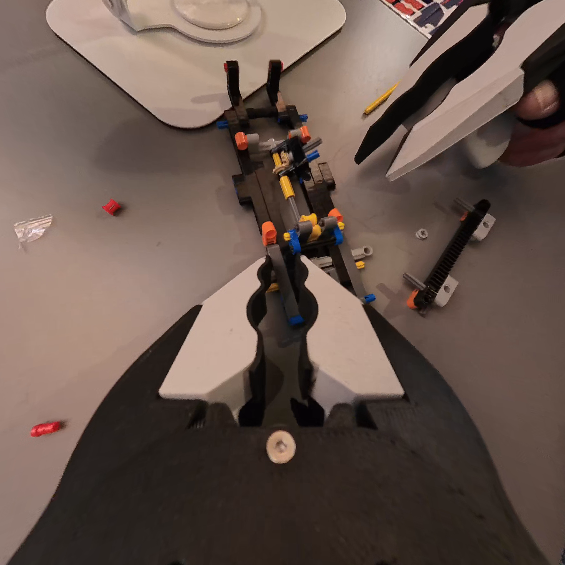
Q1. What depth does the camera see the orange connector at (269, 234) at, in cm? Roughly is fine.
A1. Approximately 15 centimetres.

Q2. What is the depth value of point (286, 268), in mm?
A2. Approximately 146 millimetres.

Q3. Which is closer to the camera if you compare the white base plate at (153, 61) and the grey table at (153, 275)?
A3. The grey table.

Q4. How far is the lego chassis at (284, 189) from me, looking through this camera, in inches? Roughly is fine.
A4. Approximately 7 inches.

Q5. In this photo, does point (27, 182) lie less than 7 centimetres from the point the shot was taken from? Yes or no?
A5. No.

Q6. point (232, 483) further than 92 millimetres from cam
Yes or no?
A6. No.

